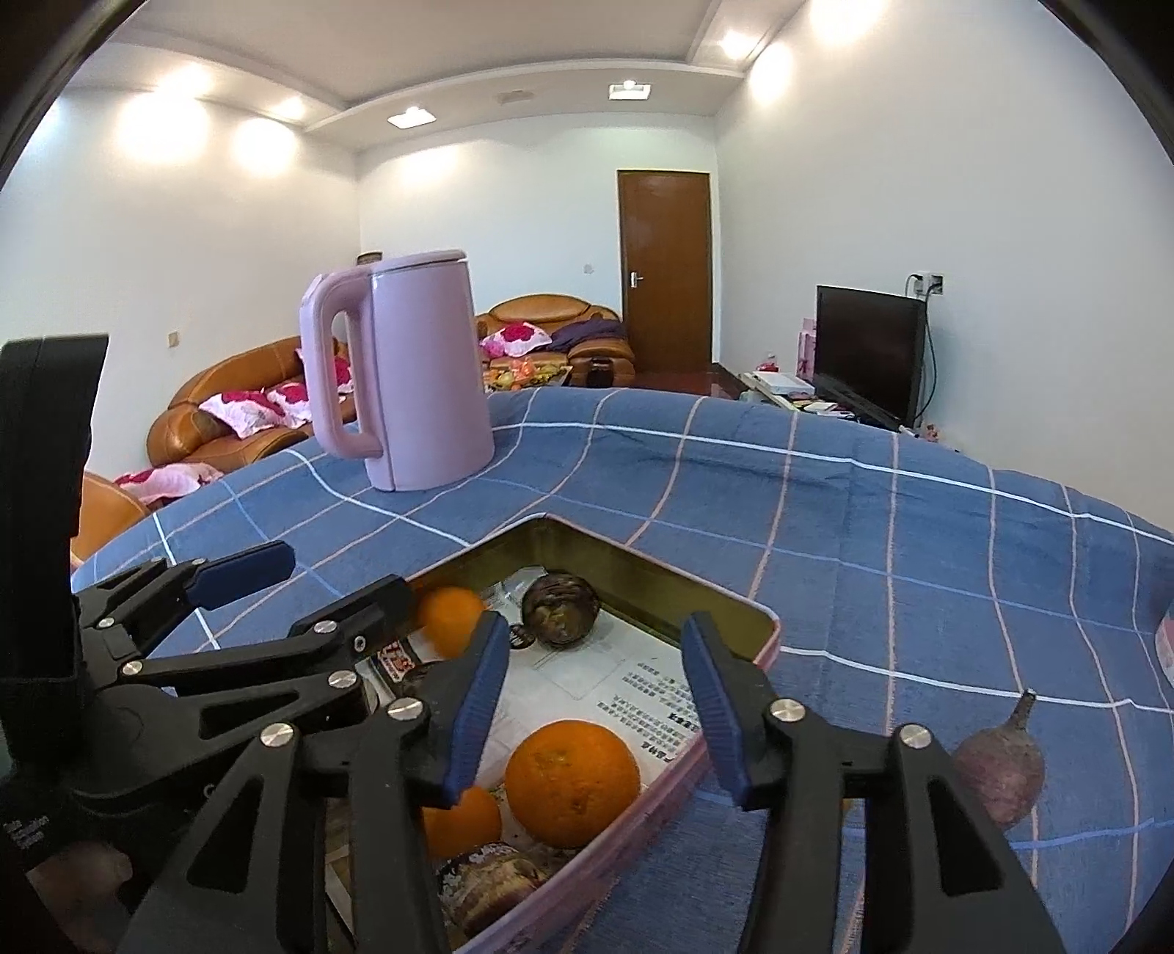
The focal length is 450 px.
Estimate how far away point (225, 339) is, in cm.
216.0
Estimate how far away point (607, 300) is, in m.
3.915
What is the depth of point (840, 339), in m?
1.596
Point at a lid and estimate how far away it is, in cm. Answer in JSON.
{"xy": [450, 253], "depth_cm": 33.9}
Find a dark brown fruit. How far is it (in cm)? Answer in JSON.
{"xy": [560, 604], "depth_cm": 21.1}
